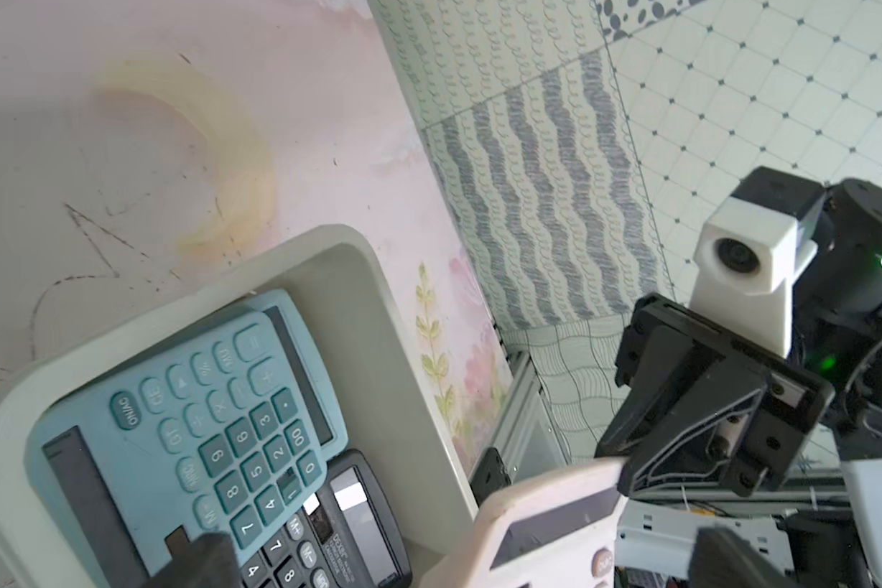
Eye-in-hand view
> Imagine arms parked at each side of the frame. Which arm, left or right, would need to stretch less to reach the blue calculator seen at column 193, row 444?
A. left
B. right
A
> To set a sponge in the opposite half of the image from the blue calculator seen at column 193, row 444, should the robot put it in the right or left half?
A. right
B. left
A
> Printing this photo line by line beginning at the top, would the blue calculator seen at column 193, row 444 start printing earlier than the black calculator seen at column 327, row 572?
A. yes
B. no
A
